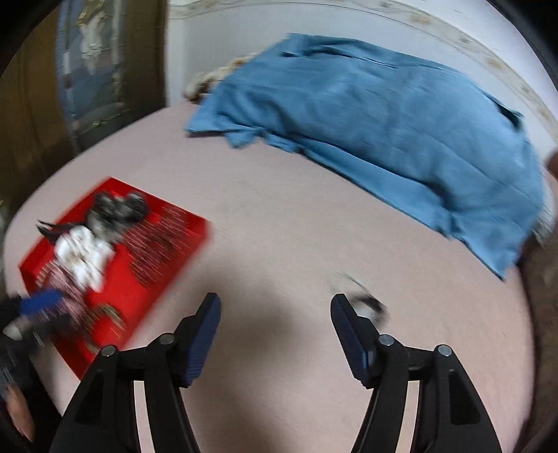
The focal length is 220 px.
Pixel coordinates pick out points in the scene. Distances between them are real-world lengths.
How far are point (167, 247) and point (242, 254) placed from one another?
0.094 m

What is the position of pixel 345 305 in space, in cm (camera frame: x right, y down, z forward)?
(3.4, 3.2, 9.9)

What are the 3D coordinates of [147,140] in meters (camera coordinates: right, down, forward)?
(-0.340, -0.266, 0.452)

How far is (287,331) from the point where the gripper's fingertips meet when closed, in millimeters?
101

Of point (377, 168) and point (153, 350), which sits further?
point (377, 168)

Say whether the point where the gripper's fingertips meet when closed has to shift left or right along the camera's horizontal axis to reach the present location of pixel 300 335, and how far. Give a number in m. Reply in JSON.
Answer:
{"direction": "right", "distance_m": 0.025}

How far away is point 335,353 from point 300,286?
0.292ft

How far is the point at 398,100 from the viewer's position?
0.327m

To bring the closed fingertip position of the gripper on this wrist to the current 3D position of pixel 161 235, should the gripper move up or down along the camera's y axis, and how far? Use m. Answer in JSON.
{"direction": "up", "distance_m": 0.043}

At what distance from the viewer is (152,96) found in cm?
80.8

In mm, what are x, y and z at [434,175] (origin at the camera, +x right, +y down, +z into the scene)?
(348, -143, 358)

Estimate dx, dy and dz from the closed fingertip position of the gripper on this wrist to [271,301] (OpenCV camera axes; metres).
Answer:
(-0.006, 0.031, 0.102)

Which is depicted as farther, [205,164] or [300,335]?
[205,164]

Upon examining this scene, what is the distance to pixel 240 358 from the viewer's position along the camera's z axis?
0.185m

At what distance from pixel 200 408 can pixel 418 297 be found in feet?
1.010

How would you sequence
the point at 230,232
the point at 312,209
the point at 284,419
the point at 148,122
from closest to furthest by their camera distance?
1. the point at 284,419
2. the point at 230,232
3. the point at 312,209
4. the point at 148,122

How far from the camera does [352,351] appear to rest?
78 millimetres

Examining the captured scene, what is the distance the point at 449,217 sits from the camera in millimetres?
384

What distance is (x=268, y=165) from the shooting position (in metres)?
0.417

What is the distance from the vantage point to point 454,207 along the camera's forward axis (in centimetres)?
37.5

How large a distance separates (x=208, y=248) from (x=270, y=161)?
0.828 feet

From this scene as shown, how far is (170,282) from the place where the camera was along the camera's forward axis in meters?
0.213

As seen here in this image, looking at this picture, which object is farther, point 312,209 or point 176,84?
point 176,84

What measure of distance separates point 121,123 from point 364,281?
1203 mm

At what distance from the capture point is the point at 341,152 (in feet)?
1.447

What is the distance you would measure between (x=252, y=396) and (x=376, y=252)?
256 mm

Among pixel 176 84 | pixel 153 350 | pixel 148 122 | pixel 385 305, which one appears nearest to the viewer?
pixel 153 350
